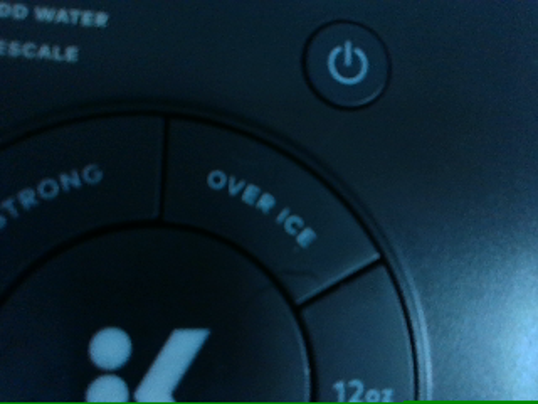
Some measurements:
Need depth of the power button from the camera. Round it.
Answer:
Approximately 7 cm.
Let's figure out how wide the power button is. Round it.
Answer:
Close to 1 cm.
